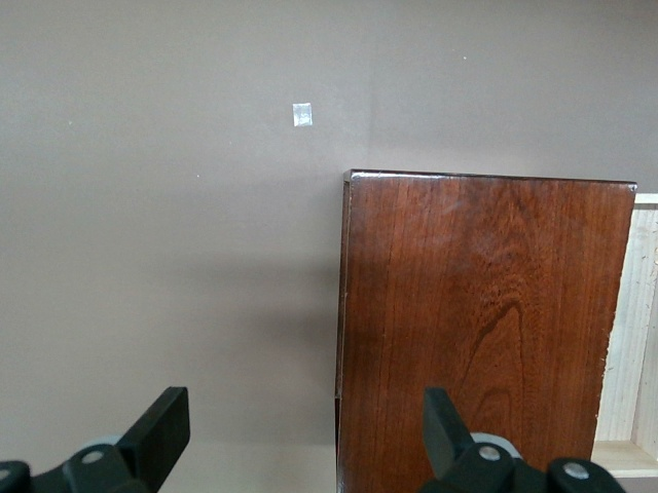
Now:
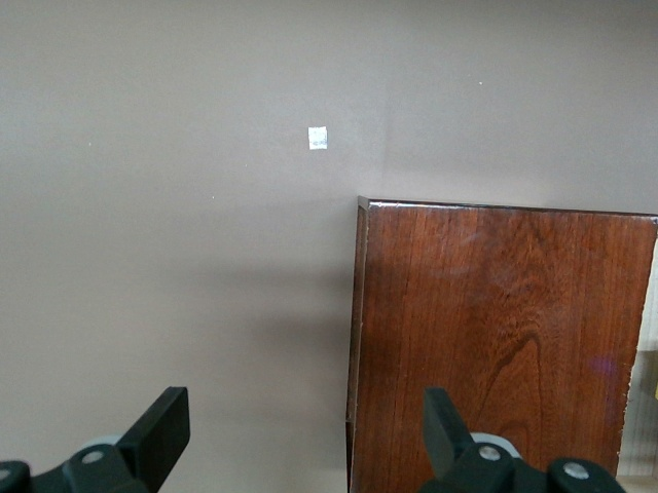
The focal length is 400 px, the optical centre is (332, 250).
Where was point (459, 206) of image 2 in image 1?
[440, 176]
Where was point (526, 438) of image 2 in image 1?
[509, 403]
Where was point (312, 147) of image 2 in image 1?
[296, 124]
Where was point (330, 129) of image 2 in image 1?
[314, 106]
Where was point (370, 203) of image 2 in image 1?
[353, 174]
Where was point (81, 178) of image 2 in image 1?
[63, 157]
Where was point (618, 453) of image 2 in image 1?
[596, 416]
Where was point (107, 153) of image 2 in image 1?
[88, 132]
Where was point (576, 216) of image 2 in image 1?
[556, 184]
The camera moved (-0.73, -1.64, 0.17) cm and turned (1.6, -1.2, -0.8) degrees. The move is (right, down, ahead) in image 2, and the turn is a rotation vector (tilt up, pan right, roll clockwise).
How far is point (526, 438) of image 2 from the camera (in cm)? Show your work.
Same point in image 1: (509, 403)
Lens distortion: small
Without the rotation = (509, 403) rotated by (-1.6, 1.2, 0.8) degrees = (519, 420)
Parallax in y = 420 - 438 = -18 px
Pixels from centre = 420 - 250 = 170 px
Depth = (focal length * move down - pixels from centre * move ahead) / parallax = (400 * (-1.64) - 170 * 0.17) / (-18) = (-656 - 28.9) / (-18) = -684.9 / (-18) = 38.0 cm
